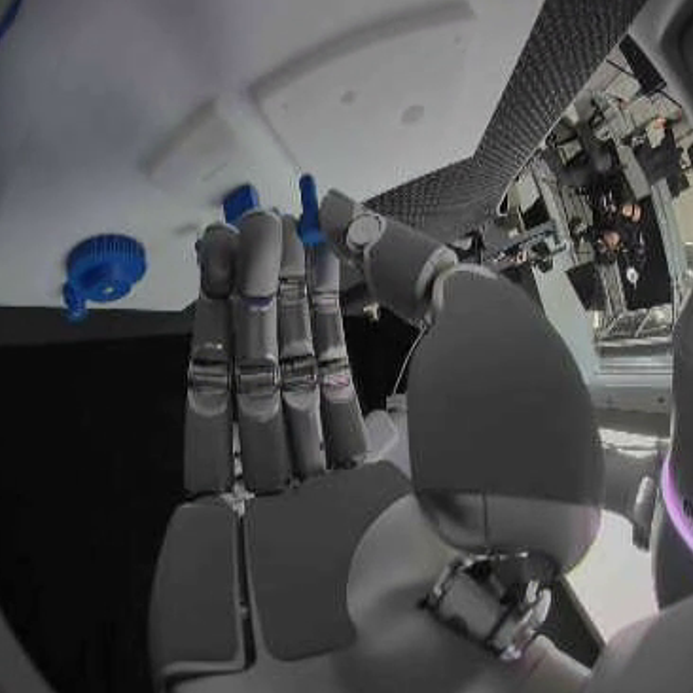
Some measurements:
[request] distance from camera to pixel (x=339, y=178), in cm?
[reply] 18.0 centimeters
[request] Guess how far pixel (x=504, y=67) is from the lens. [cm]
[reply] 10.2 centimeters
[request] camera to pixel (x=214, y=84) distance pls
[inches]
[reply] 3.0 inches
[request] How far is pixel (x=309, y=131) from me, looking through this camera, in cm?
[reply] 12.1 centimeters
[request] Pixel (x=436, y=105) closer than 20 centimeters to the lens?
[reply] Yes
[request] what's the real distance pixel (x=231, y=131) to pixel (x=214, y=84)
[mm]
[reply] 27 millimeters
